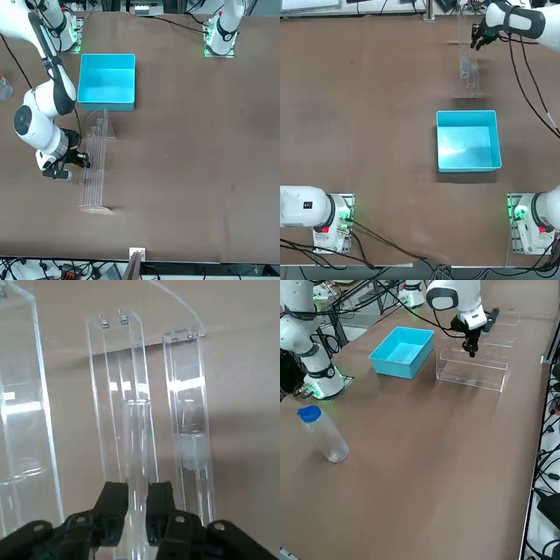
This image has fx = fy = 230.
The point at (261,389) has a depth from the camera of 263 millimeters.
From the point at (97,424) to the point at (65,314) it is 170 millimeters.
The image puts the point at (154,535) at a depth of 109 millimeters.
Along the camera's viewing axis, the point at (65,314) is 337 millimeters out.
Of the point at (175,339) and the point at (97,424), the one with the larger depth is the point at (97,424).
The straight-line distance between the point at (175,339) and the point at (142,320) is 53 millimeters.
